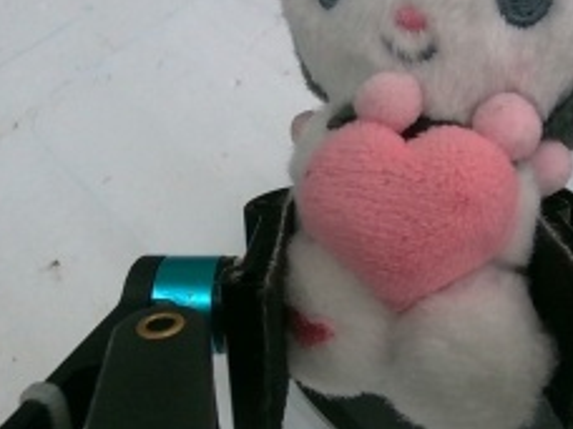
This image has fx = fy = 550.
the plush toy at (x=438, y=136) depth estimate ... 7 cm.
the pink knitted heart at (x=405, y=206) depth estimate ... 7 cm.
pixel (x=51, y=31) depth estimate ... 42 cm.
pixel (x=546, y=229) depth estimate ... 8 cm.
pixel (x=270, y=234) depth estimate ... 9 cm.
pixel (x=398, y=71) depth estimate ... 8 cm.
